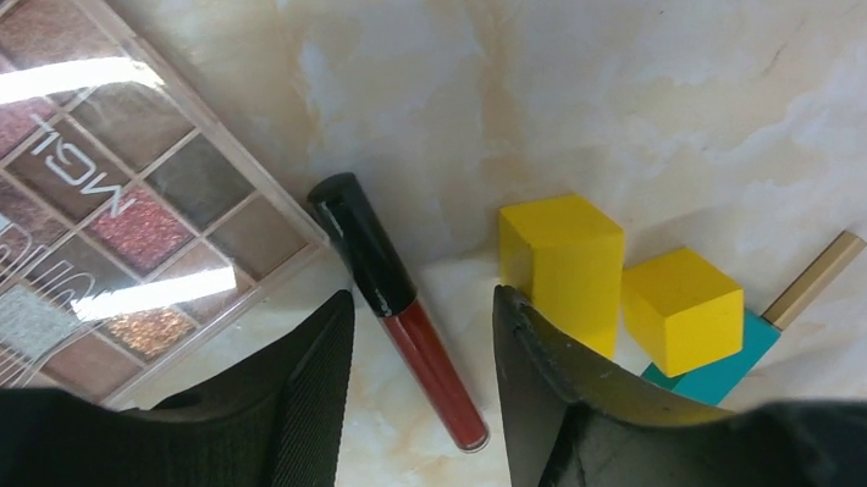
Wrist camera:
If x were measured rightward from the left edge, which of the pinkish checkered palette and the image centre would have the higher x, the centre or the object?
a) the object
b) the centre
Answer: b
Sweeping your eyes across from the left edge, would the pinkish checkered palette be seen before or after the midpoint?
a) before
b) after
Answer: a
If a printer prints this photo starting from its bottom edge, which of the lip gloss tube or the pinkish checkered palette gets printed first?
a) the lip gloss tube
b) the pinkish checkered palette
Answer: a
